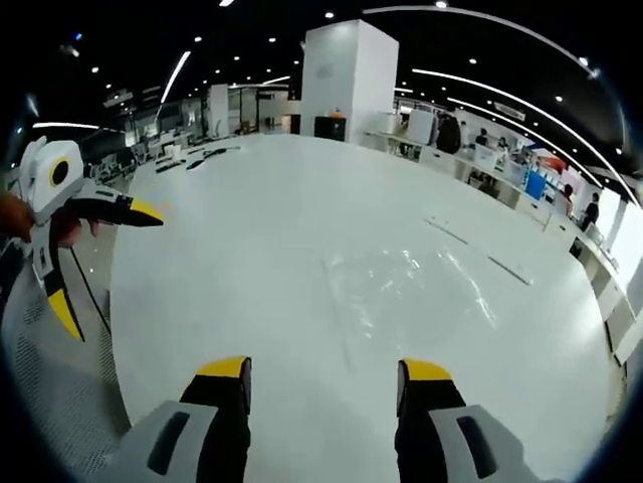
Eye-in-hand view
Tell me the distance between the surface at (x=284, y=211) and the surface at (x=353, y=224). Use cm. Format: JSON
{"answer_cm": 13.0}

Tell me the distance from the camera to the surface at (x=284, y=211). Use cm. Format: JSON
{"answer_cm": 39.1}

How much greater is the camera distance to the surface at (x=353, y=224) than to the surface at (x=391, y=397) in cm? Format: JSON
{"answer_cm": 22.1}

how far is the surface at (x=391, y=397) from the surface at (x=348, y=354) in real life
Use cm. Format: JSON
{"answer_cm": 5.9}

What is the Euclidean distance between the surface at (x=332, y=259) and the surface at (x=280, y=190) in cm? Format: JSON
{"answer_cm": 26.7}

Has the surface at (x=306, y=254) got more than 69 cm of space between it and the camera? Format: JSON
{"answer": false}

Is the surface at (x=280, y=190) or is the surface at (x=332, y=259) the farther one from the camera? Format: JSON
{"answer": "surface at (x=280, y=190)"}

